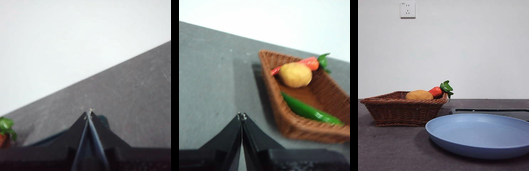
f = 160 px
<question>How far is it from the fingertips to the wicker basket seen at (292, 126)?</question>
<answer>150 mm</answer>
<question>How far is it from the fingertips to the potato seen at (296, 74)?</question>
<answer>313 mm</answer>
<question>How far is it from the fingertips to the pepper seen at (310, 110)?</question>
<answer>233 mm</answer>
